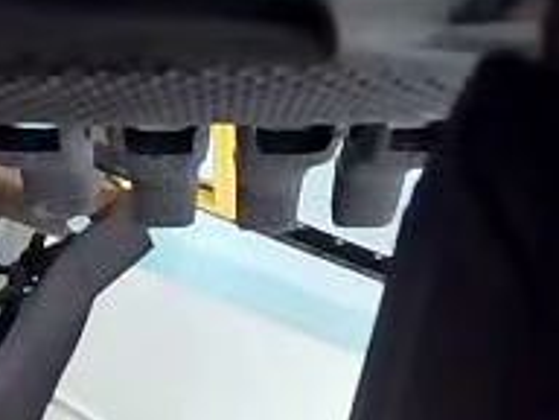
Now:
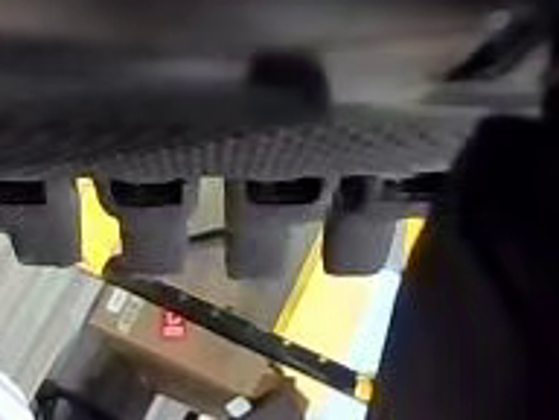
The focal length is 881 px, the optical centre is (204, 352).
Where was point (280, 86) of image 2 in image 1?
on the gripper
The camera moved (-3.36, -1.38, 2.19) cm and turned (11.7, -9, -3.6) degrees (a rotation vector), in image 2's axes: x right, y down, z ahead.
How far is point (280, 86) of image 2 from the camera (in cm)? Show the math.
Same point in image 1: it moves with the camera, so can't triangulate
Depth ≈ 5.8 cm
